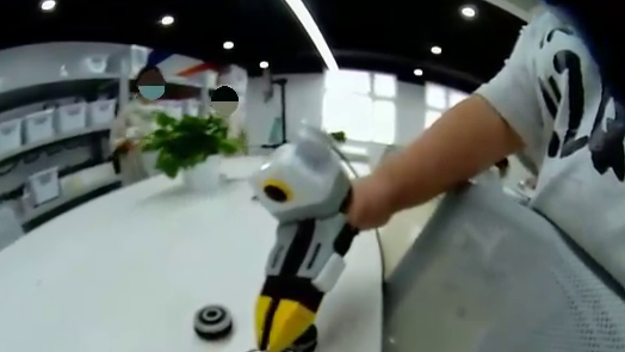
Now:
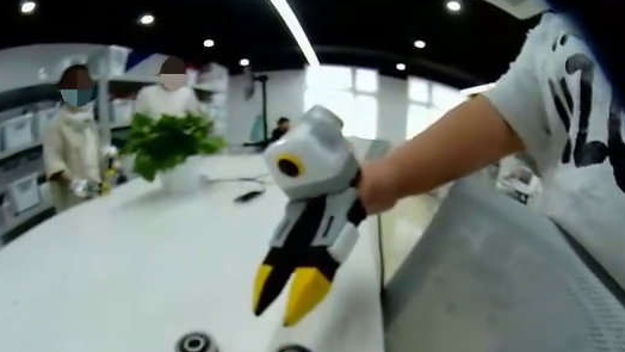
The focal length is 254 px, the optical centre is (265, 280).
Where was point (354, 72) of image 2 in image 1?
[373, 76]
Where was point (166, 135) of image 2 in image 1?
[188, 135]
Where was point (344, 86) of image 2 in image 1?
[362, 90]
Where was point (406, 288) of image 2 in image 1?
[405, 281]
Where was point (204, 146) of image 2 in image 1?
[224, 146]
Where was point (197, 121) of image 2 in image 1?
[218, 122]
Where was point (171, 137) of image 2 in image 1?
[193, 137]
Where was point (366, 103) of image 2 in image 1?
[385, 108]
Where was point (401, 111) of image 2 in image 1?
[419, 117]
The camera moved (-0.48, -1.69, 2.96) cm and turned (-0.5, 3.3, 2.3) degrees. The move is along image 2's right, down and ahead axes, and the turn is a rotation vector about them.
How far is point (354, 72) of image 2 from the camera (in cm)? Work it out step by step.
Match in image 1: (373, 76)
Lens distortion: too large to triangulate
Depth by eye: about 351.8 cm
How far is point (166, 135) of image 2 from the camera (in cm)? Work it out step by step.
Match in image 1: (188, 135)
Lens distortion: too large to triangulate
Depth by eye: about 64.3 cm
